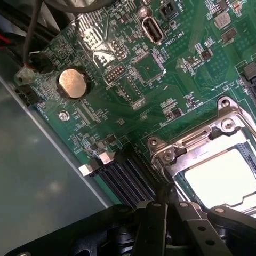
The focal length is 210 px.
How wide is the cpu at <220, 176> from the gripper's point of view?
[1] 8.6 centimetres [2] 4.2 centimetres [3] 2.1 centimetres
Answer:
2
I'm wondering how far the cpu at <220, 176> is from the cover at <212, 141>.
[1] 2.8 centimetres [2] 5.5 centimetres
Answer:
1
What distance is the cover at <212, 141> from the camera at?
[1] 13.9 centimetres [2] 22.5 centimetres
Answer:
1
